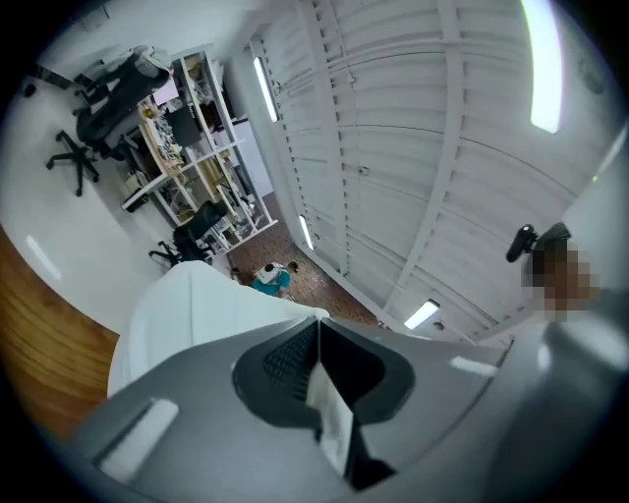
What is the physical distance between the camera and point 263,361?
69mm

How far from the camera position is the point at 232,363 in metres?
0.063
